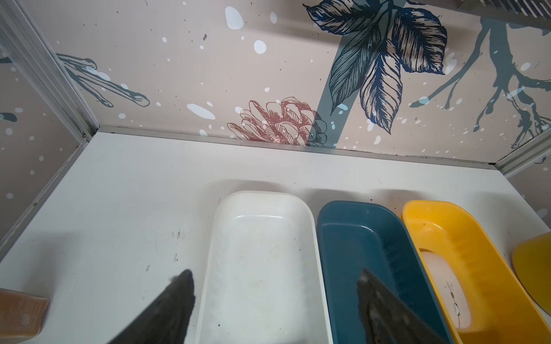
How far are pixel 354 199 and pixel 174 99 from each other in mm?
464

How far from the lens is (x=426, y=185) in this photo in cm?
50.6

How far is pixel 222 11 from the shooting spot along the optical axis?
1.084 ft

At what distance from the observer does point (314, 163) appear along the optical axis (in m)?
0.491

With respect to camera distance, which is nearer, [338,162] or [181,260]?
[181,260]

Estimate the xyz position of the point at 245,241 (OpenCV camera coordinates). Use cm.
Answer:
(-5.2, 12.4, 34.8)

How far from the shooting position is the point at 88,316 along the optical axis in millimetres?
262

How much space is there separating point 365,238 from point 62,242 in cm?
52.4

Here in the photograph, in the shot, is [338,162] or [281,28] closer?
[281,28]

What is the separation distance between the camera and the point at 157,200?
0.372 metres

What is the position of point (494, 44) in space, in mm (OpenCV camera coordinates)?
(437, -229, 383)

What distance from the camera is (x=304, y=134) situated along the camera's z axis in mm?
530

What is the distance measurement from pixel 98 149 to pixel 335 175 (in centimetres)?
53.4

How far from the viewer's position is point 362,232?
0.391 m

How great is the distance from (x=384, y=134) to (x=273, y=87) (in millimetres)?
337

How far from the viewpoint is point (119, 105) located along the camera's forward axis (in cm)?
44.6

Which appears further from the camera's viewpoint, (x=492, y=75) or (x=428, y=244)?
(x=492, y=75)
